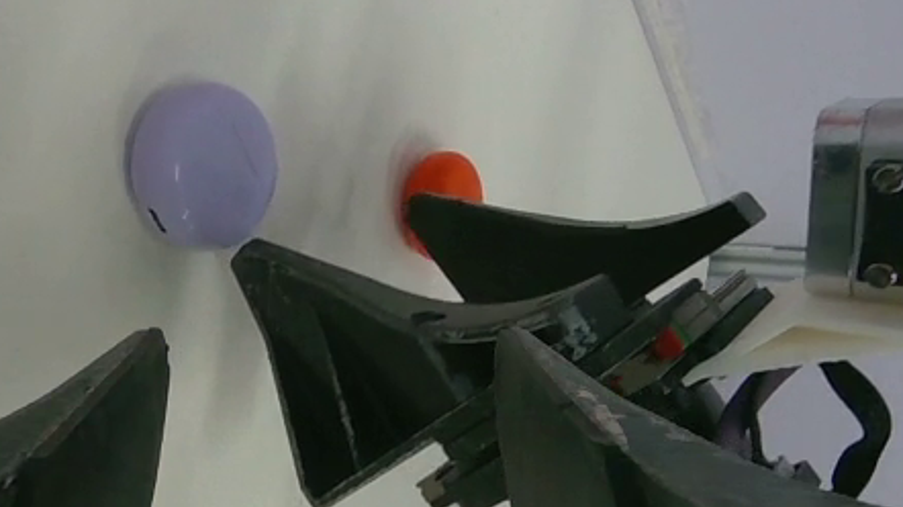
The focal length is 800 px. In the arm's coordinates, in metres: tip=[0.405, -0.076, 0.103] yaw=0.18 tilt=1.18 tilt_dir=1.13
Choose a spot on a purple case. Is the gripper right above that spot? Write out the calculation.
Purple case: pixel (201, 164)
Where the gripper would land: (33, 314)
Error right in the picture ≈ 0.043 m
Error up in the picture ≈ 0.039 m
Picture right, in the arm's axes = (cos(yaw), sin(yaw)) = (cos(0.18), sin(0.18)) = (0.984, 0.179)
Picture up, in the arm's axes = (-sin(yaw), cos(yaw)) = (-0.179, 0.984)
Move = error right * picture right + error up * picture up = 0.043 * (0.984, 0.179) + 0.039 * (-0.179, 0.984) = (0.035, 0.046) m
Target = tip + move = (0.405, -0.076) + (0.035, 0.046) = (0.440, -0.030) m
Distance to move = sqrt(0.035^2 + 0.046^2) = 0.058 m
Lined up (within 0.02 m)? 0.058 >= 0.02, so no
